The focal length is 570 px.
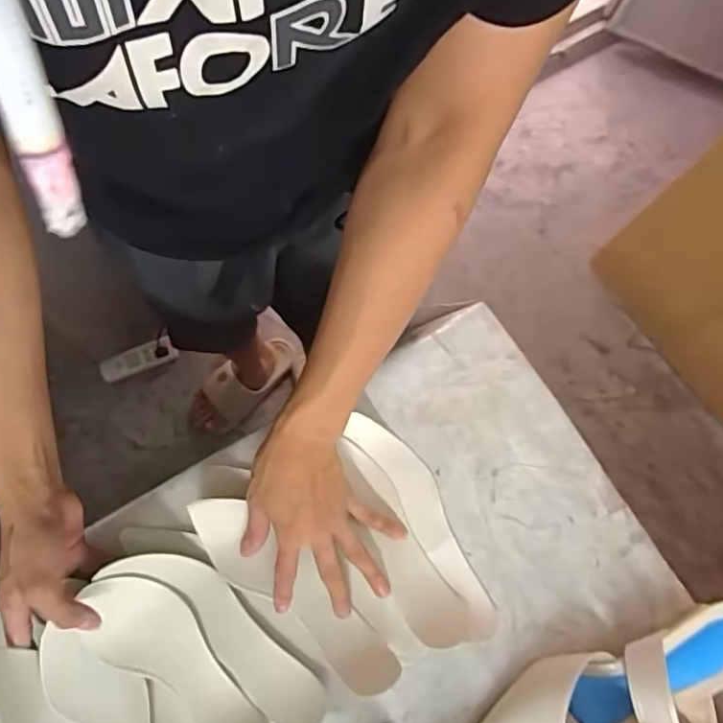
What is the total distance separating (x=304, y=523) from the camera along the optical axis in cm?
44.8

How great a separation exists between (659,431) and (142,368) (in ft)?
3.703

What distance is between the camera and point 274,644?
0.471 m

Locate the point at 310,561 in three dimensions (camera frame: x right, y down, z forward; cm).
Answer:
(-4.8, 18.0, 49.5)

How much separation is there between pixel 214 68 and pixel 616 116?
4.988ft

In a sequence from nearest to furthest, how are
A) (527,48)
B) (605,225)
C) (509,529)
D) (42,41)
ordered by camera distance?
(42,41) < (527,48) < (509,529) < (605,225)

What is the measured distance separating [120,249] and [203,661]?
3.331 ft

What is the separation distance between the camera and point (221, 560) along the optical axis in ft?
1.572

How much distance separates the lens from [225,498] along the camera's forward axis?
19.23 inches

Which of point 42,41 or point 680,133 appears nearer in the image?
point 42,41

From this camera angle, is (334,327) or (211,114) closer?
(211,114)

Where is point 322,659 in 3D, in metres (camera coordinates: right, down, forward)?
(-0.035, 0.257, 0.472)

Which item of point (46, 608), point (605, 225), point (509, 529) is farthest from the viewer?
point (605, 225)

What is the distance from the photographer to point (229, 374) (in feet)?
3.916

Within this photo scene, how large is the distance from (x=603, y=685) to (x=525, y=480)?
0.179 meters

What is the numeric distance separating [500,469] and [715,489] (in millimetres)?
959

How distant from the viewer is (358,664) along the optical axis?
0.467m

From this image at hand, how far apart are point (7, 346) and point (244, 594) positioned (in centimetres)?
28.0

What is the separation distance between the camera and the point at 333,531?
0.463 metres

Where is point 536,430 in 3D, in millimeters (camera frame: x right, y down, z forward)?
(160, 69, 564)

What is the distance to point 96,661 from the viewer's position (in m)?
0.424

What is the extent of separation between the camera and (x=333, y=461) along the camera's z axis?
1.516ft

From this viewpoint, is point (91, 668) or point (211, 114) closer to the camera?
point (211, 114)
